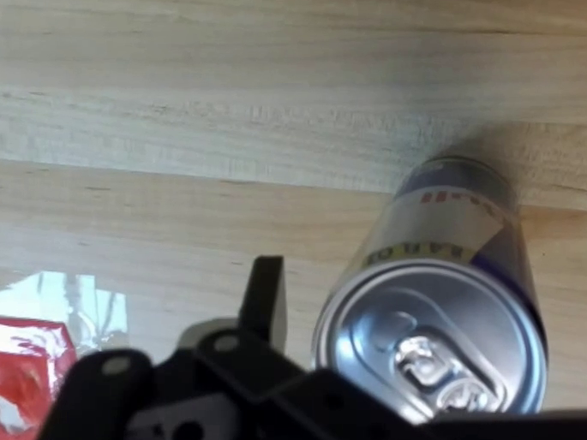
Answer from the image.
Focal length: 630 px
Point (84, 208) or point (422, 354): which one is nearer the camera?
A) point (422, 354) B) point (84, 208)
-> A)
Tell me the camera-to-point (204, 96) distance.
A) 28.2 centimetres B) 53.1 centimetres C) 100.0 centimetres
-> A)
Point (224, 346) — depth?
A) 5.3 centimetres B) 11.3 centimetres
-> B)
